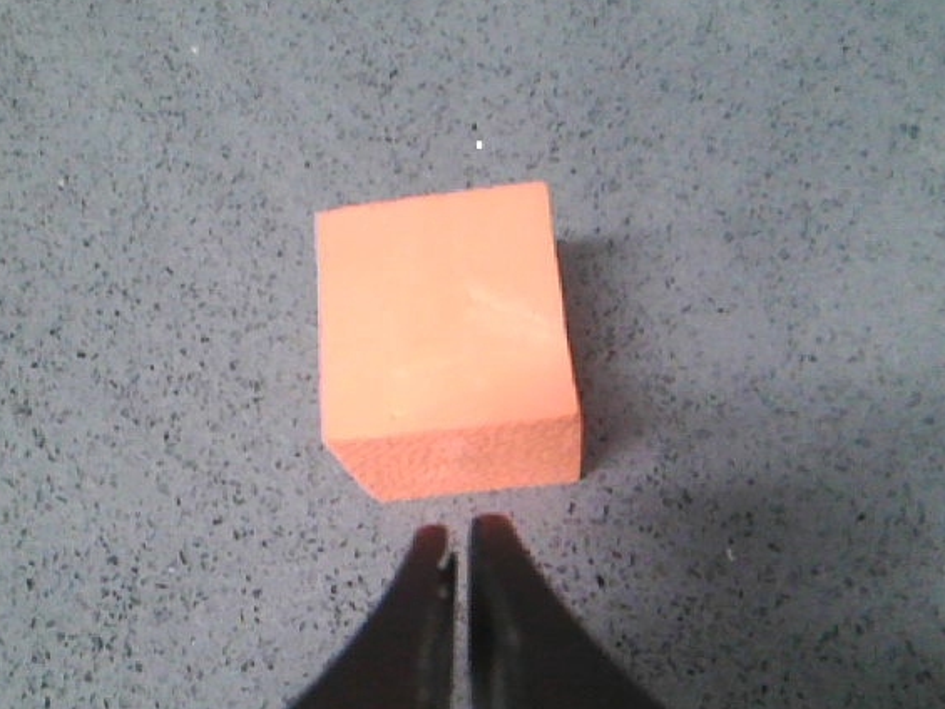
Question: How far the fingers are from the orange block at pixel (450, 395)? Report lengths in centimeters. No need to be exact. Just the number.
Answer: 7

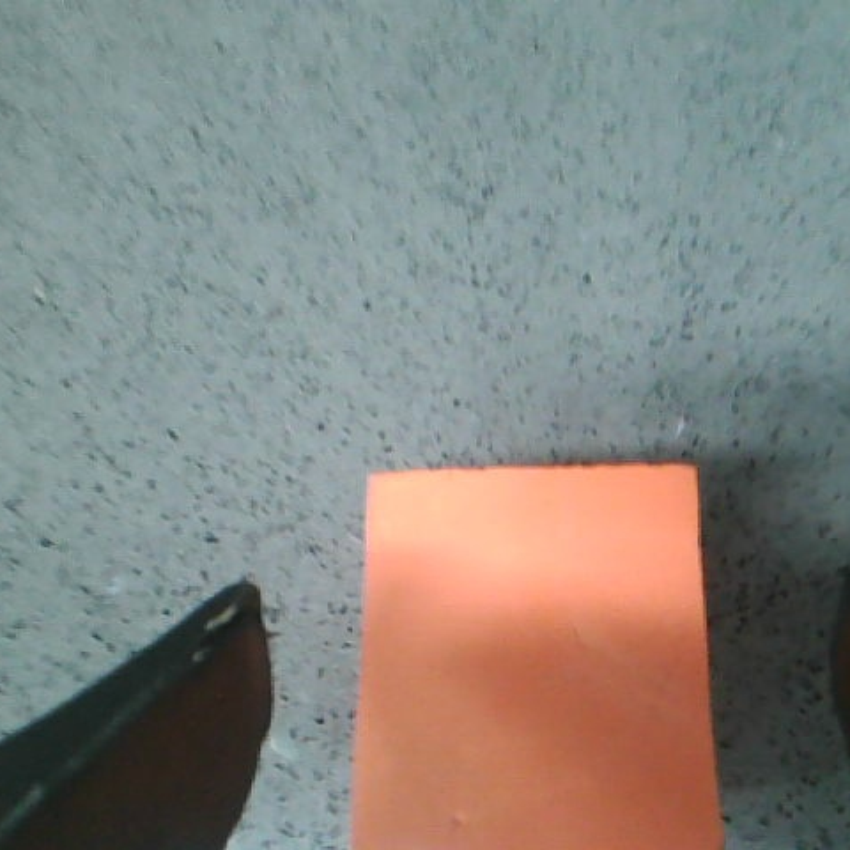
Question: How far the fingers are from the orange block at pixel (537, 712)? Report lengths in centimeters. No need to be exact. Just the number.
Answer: 3

